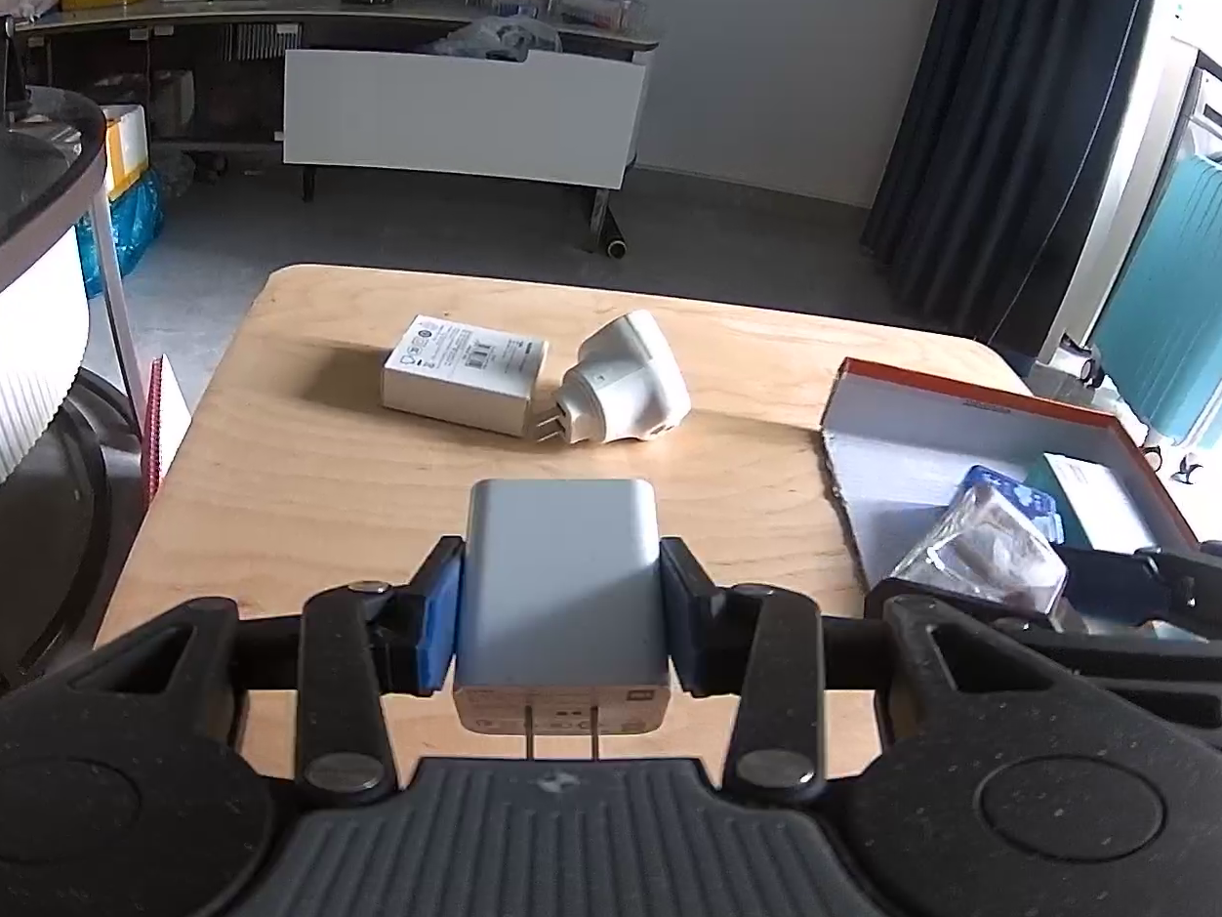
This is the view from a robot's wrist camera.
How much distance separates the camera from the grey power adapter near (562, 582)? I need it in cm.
Looks like 12.9 cm.
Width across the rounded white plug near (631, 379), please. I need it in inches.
Approximately 2.4 in.
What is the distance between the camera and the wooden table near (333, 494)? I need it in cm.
I'd say 31.0 cm.
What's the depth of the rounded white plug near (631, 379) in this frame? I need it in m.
The rounded white plug near (631, 379) sits about 0.344 m away.
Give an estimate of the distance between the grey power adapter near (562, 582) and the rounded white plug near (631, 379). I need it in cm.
About 22.2 cm apart.
